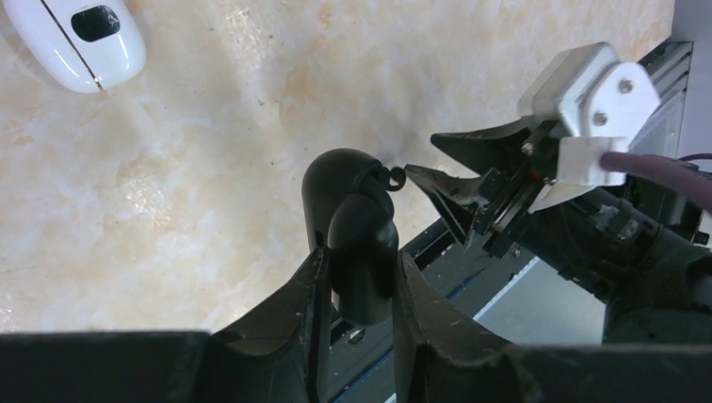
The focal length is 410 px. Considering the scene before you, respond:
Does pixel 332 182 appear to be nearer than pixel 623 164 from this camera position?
Yes

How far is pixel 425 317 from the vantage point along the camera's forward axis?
0.288 feet

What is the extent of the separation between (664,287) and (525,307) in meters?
0.394

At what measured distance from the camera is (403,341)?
0.320ft

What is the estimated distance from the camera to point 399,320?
108 mm

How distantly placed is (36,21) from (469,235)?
0.270 m

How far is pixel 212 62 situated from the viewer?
239mm

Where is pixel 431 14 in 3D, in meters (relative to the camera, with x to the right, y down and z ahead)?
(0.059, -0.146, 0.318)

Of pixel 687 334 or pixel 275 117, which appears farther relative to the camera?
pixel 275 117

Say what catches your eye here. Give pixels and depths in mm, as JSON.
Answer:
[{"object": "charging case", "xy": [346, 185], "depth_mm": 132}]

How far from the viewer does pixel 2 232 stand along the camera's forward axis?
20.6cm

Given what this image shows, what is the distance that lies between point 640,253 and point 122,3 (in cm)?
29.2

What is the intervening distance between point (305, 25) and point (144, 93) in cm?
10.7

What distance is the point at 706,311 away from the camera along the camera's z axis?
0.159m

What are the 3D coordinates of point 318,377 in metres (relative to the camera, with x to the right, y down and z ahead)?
(-0.010, 0.046, 0.106)

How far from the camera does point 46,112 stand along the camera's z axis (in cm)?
20.2

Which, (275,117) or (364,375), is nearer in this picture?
(275,117)

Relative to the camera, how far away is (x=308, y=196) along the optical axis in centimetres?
14.2
